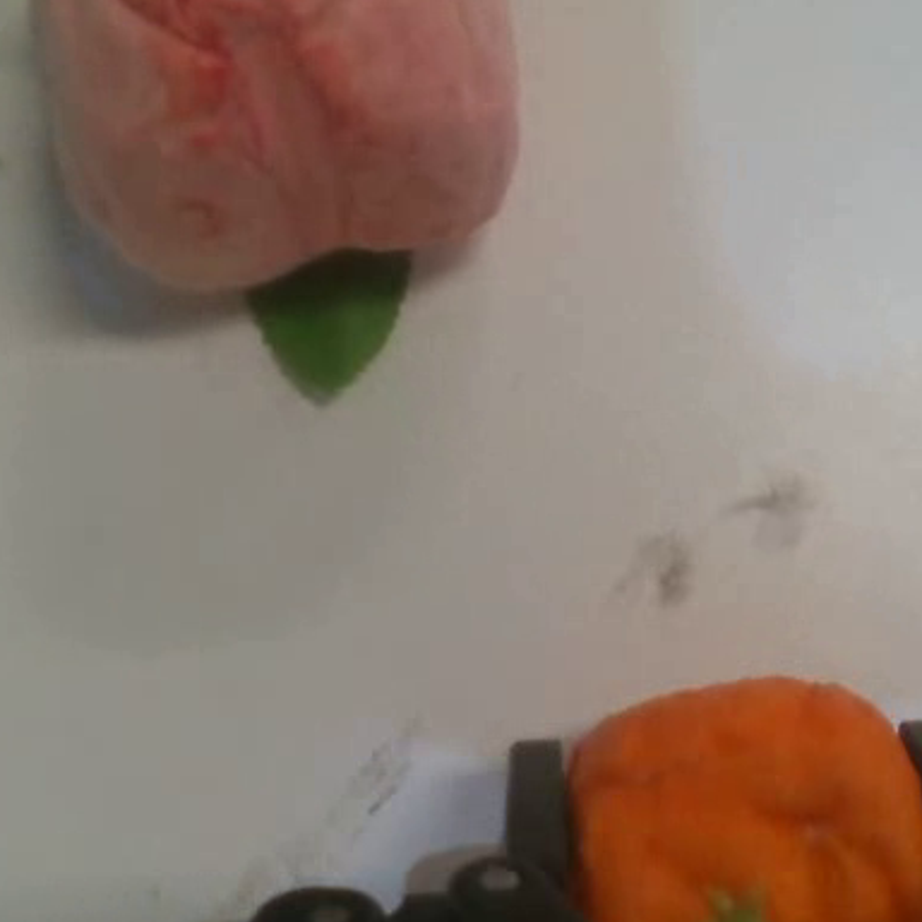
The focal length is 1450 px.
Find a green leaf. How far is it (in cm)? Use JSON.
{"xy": [330, 325], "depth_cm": 22.7}
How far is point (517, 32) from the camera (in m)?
0.231
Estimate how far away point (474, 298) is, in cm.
22.7
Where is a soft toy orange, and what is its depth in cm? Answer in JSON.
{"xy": [757, 865], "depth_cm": 15.5}
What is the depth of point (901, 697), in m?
0.220
